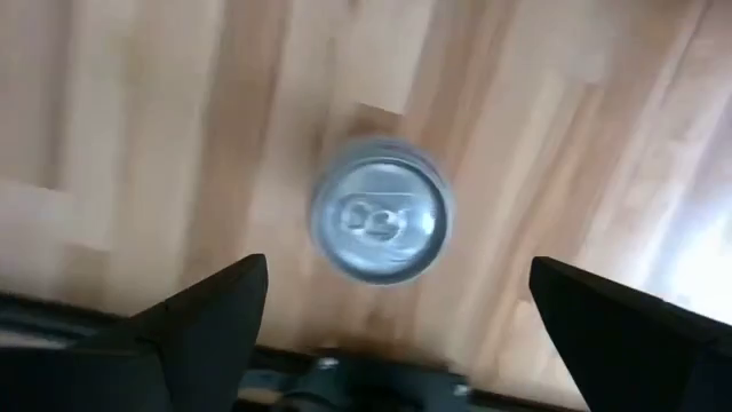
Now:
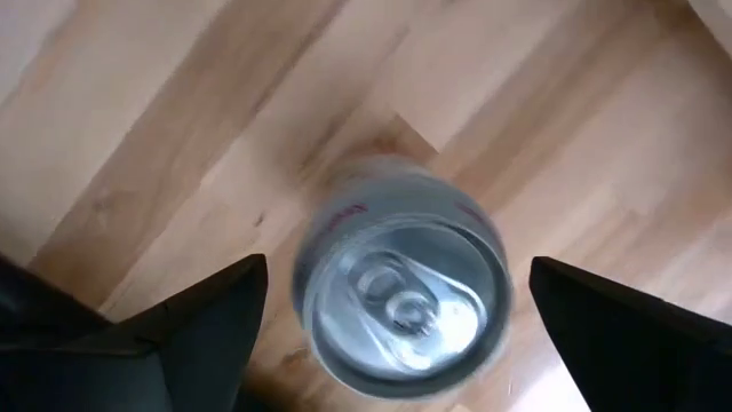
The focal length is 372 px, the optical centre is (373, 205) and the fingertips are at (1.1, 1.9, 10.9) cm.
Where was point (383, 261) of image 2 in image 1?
[351, 199]
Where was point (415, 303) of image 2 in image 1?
[383, 214]
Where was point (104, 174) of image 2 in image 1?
[189, 239]
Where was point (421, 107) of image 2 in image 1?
[374, 89]
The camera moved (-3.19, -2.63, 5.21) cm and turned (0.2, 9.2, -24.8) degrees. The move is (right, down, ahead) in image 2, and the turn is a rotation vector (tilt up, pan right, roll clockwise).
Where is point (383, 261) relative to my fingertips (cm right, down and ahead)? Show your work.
Match in image 1: (351, 199)
Lens distortion: small
Corrected for the turn = (351, 199) rotated by (-0.2, -9.2, 24.8) degrees = (296, 178)
Disparity in x = 296 - 383 = -87 px
Pixels from centre = 296 - 373 = -77 px
Depth = (focal length × move right - pixels from centre × move ahead) / disparity = (372 × (-3.19) - (-77) × 5.21) / (-87) = (-1186.68 - (-401.17)) / (-87) = -785.51 / (-87) = 9.0 cm
Right of the camera = (x - centre x) × depth / focal length = (383 - 373) × 9.0 / 372 = 0.2 cm
Down from the camera = (y - centre y) × depth / focal length = (261 - 205) × 9.0 / 372 = 1.4 cm
Offset = (right, down, depth) - fingertips = (0.2, 1.4, 9.0) - (1.1, 1.9, 10.9) = (-0.9, -0.5, -1.9) cm
Would closing now pinch that exact spot? maybe
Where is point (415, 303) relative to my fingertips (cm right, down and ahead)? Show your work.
Match in image 1: (383, 214)
Lens distortion: small
Corrected for the turn = (383, 214) rotated by (-0.2, -9.2, 24.8) degrees = (320, 206)
Disparity in y = 206 - 303 = -97 px
Pixels from centre = 206 - 205 = 1 px
Depth = (focal length × move down - pixels from centre × move ahead) / disparity = (372 × (-2.63) - 1 × 5.21) / (-97) = (-978.36 - 5.21) / (-97) = -983.57 / (-97) = 10.1 cm
Right of the camera = (x - centre x) × depth / focal length = (415 - 373) × 10.1 / 372 = 1.1 cm
Down from the camera = (y - centre y) × depth / focal length = (303 - 205) × 10.1 / 372 = 2.7 cm
Offset = (right, down, depth) - fingertips = (1.1, 2.7, 10.1) - (1.1, 1.9, 10.9) = (0.0, 0.8, -0.8) cm
Would closing now pinch that exact spot? yes
